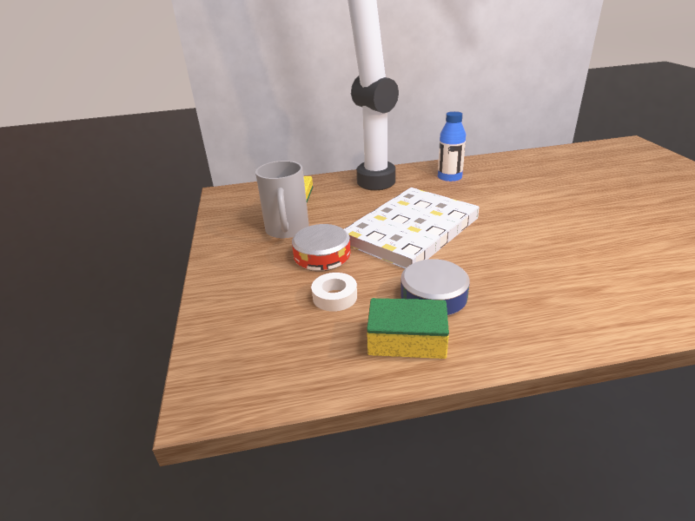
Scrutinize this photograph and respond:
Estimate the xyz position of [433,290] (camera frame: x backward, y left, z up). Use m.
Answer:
(-0.559, -0.104, -0.036)

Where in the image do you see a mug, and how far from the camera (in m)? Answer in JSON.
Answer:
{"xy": [283, 195], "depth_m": 0.690}

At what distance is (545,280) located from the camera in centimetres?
62.3

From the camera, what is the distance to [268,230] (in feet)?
2.48

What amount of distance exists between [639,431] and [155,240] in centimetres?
230.7

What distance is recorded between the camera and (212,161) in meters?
1.15

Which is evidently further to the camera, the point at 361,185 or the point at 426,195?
the point at 361,185

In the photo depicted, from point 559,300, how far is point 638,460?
1058 millimetres

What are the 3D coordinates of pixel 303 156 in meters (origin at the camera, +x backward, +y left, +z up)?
(-1.188, 0.112, 0.265)

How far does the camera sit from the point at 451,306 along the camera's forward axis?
0.56 metres

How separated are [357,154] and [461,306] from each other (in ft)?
2.40

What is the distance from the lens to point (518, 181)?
886mm

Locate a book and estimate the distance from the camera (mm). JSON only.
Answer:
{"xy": [411, 227], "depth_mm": 718}

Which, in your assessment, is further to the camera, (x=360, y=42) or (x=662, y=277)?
(x=360, y=42)

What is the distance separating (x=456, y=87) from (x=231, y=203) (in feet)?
2.16

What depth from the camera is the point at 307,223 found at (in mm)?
769

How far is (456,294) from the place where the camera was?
55.5cm

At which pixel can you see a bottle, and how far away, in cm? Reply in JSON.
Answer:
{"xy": [452, 148], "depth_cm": 86.8}

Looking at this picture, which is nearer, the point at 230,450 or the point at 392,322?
the point at 230,450

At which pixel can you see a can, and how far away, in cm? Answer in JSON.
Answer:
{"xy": [321, 247], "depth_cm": 65.5}

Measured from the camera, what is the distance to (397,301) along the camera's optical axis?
53.7 centimetres
